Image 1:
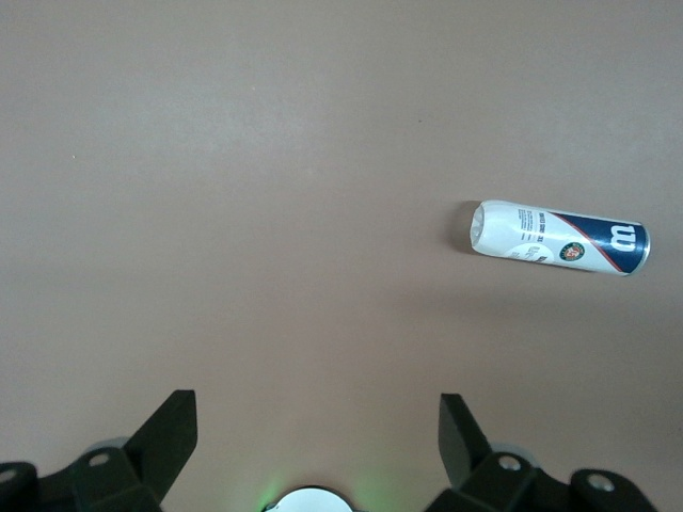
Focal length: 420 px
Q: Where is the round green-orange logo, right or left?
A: right
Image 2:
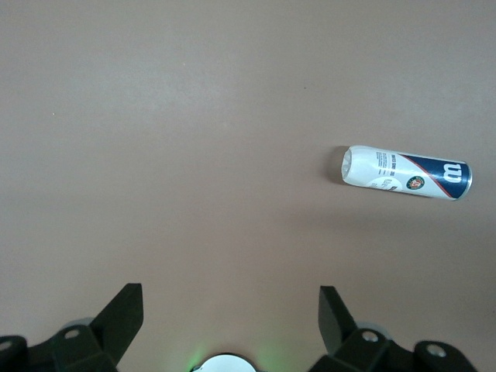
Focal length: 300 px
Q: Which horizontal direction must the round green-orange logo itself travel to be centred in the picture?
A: left
